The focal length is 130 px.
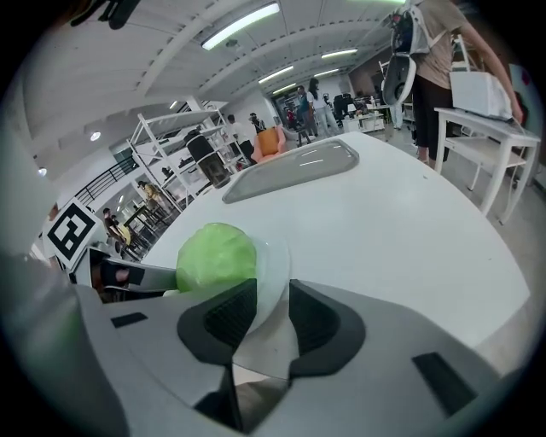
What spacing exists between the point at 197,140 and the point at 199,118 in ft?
9.50

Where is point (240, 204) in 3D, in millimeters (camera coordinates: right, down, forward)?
(-75, -28, 301)

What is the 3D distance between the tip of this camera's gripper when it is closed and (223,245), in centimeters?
4.5

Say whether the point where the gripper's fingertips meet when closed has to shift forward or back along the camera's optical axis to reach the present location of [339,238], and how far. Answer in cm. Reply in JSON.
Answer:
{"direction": "forward", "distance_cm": 2.3}

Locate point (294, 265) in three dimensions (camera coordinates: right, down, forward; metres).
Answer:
(0.025, 0.052, 0.130)

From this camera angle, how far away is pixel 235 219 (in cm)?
25.4

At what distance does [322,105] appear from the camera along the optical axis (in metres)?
2.47

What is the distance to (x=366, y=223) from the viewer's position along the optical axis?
127mm

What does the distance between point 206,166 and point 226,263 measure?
1.569 feet

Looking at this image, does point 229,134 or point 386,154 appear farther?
point 229,134

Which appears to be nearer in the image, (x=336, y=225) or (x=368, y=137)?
(x=336, y=225)

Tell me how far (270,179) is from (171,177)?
1.96 m

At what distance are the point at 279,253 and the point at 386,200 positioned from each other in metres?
0.15

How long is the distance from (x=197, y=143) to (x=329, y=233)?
534mm

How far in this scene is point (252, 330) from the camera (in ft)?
0.30

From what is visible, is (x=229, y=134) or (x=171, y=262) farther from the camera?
(x=229, y=134)

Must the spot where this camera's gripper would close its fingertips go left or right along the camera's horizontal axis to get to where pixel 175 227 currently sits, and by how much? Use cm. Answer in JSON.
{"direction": "left", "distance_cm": 36.4}

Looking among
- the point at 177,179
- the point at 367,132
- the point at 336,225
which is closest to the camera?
the point at 336,225

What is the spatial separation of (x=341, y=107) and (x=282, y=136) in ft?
10.95

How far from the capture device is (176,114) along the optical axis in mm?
1471

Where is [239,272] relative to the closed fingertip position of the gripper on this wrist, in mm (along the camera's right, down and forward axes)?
(-23, 0, 5)

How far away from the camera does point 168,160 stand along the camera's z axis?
1.37 metres

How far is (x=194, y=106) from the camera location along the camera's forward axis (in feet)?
7.87

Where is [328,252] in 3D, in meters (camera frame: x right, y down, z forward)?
(0.059, 0.037, 0.124)

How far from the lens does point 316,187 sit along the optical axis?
0.717 ft

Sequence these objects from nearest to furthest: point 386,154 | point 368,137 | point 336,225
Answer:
point 336,225
point 386,154
point 368,137

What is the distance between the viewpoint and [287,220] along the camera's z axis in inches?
7.36
